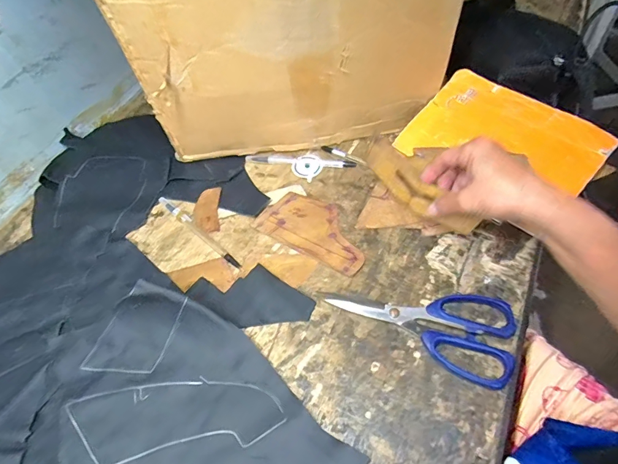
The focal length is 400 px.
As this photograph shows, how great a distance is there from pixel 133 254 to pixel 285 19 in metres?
0.31

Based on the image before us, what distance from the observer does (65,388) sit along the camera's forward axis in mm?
378

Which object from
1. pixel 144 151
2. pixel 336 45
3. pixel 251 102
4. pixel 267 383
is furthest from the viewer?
pixel 144 151

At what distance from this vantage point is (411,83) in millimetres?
485

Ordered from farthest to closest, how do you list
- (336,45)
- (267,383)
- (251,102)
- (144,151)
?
(144,151) > (251,102) > (336,45) > (267,383)

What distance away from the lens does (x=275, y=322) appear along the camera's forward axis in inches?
16.00

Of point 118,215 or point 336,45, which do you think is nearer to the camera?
point 336,45

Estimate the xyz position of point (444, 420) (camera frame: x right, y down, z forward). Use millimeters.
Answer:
(116, 162, 341)

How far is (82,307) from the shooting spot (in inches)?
16.77

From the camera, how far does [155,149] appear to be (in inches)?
21.81

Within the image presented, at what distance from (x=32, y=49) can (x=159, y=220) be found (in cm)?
27.0

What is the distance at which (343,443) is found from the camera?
1.103 ft

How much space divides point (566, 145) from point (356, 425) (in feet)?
1.19

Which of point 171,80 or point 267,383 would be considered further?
point 171,80

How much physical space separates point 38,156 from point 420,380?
0.57m

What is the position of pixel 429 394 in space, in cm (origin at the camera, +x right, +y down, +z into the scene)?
(10.7, 14.5, 35.4)

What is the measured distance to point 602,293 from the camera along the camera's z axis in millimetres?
332

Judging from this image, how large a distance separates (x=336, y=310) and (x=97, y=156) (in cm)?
40.4

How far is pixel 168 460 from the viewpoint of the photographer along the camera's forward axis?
0.34 m

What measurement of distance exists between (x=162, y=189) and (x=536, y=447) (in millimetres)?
488

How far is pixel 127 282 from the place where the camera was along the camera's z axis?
440mm

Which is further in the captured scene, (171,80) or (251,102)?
(251,102)

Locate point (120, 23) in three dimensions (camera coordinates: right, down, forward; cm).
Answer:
(-17.0, -18.8, 35.8)
